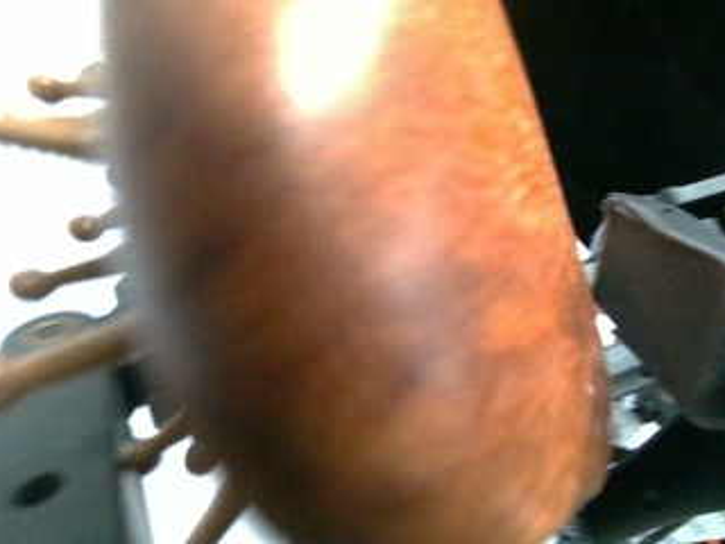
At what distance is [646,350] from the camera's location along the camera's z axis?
6.36 inches

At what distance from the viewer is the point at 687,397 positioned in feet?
0.479

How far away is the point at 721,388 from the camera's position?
5.59 inches

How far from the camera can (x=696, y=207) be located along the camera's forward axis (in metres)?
0.174
